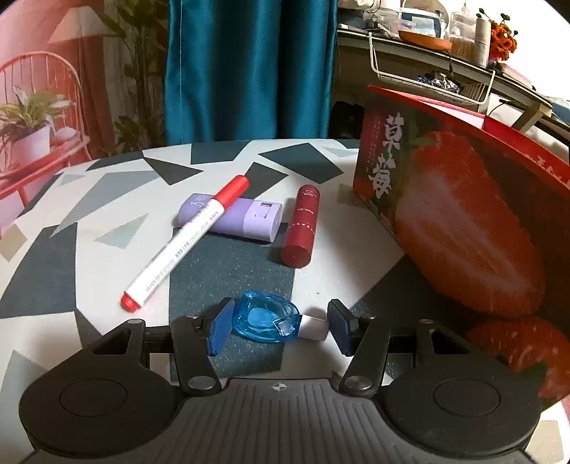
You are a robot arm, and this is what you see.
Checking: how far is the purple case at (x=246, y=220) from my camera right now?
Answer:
21.9 cm from the camera.
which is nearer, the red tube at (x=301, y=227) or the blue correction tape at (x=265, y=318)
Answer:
The blue correction tape is the nearer one.
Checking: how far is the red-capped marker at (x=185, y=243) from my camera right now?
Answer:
Estimated at 19.4 cm.
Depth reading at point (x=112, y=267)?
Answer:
19.3 cm.
